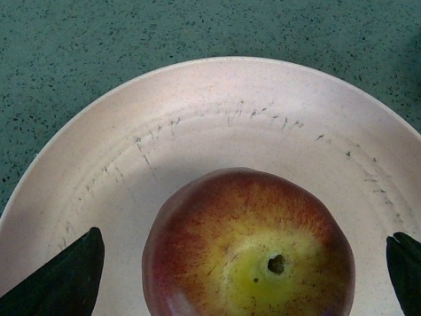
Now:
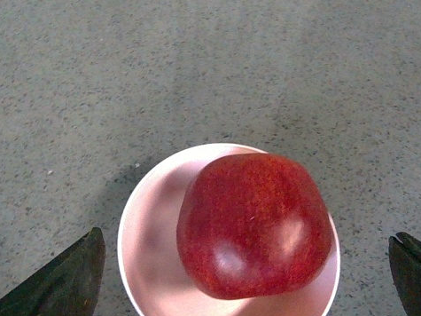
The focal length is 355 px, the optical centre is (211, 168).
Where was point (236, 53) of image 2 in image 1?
out of view
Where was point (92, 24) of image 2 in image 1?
out of view
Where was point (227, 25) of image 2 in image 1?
out of view
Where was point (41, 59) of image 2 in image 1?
out of view
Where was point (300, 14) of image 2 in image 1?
out of view
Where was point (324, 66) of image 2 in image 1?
out of view
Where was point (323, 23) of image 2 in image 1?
out of view
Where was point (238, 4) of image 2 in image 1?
out of view
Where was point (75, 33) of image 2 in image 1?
out of view
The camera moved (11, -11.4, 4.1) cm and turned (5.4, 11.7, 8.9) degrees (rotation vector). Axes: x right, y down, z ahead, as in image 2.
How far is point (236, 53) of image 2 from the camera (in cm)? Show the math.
Match in image 1: out of view, so can't triangulate
Depth by eye ~ 31.6 cm
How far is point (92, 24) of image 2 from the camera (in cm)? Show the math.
Match in image 1: out of view, so can't triangulate
Depth by eye ~ 31.5 cm
